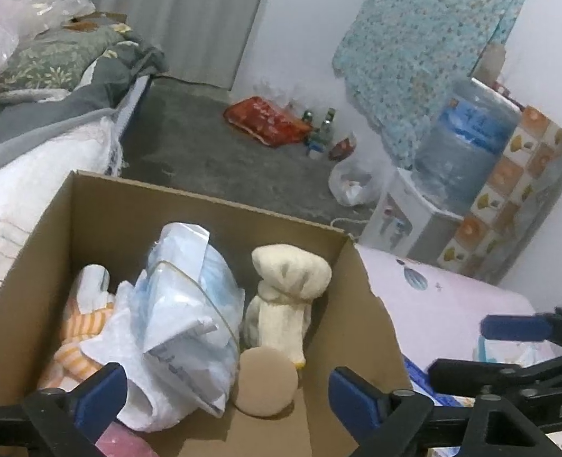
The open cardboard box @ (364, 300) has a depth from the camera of 27 centimetres.
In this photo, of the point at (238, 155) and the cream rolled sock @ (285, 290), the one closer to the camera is the cream rolled sock @ (285, 290).
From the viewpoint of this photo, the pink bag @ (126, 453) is 17 centimetres away.
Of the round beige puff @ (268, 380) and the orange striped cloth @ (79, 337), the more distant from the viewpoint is the round beige puff.
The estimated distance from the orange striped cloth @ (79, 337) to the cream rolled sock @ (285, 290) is 14 centimetres.
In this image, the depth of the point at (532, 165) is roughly 89 centimetres.
